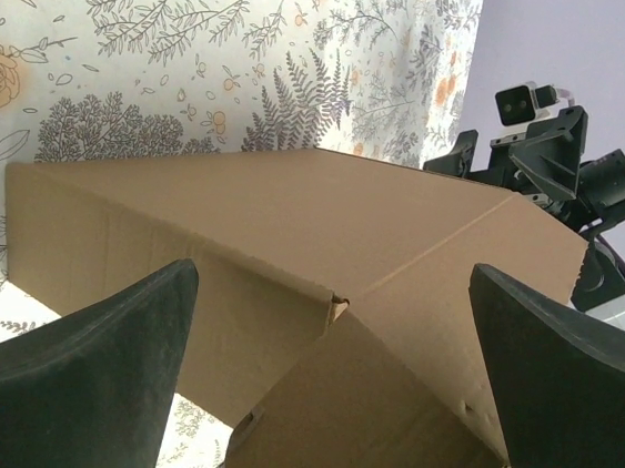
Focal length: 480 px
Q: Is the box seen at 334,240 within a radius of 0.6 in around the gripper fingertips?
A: No.
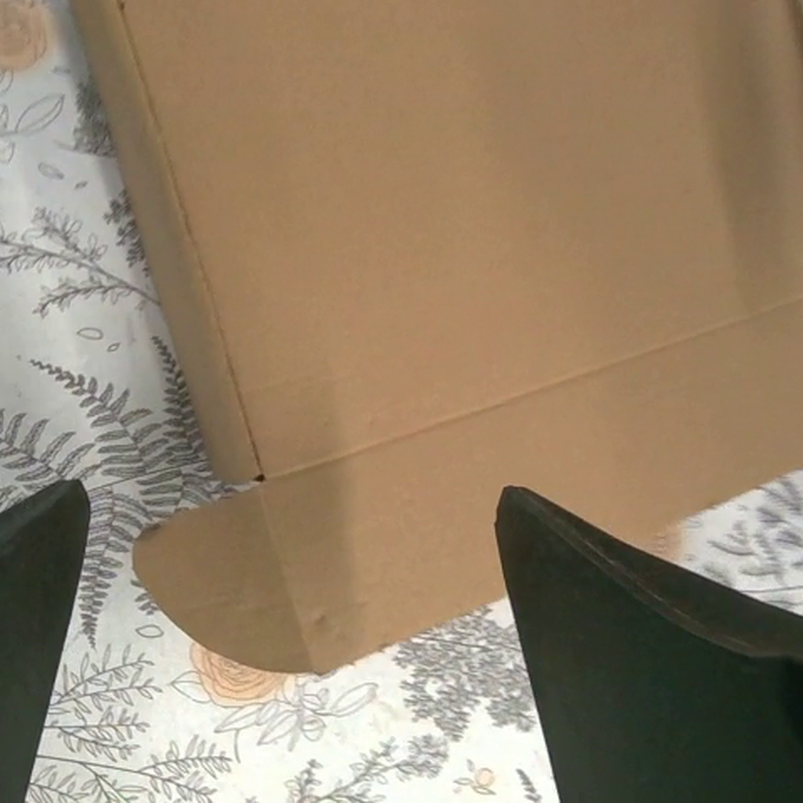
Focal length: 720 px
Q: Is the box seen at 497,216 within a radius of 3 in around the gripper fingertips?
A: No.
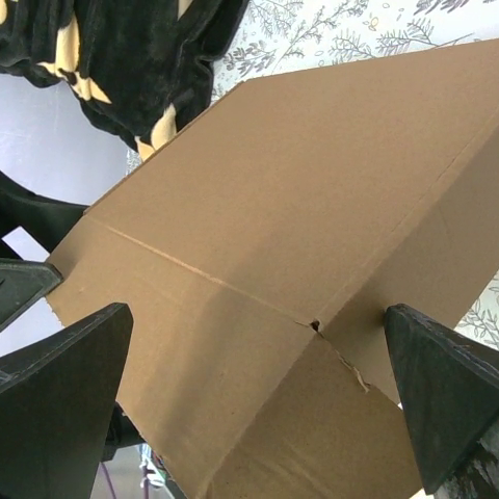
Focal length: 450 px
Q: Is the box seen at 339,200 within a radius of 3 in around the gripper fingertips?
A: Yes.
